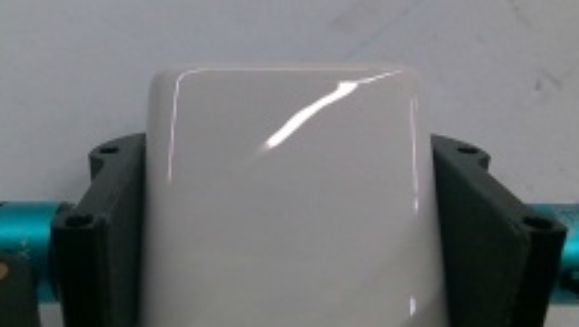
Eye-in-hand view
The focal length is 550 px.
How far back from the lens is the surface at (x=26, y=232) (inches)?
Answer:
about 2.7 in
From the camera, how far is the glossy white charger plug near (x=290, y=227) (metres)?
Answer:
about 0.074 m
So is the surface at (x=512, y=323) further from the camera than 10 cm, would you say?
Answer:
no
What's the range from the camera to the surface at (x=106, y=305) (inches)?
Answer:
about 2.5 in
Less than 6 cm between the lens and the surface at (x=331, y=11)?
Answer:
no
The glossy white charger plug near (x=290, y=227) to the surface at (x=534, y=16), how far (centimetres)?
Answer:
about 10.1 cm
